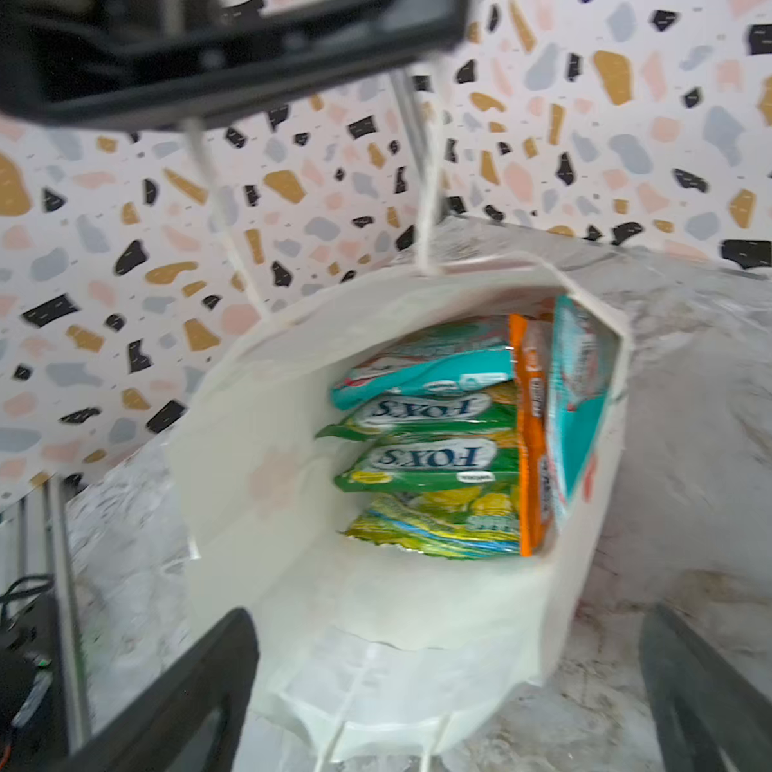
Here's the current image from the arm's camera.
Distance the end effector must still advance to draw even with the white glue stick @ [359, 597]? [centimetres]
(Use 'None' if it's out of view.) None
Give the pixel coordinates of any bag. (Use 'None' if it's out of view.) [408, 629]
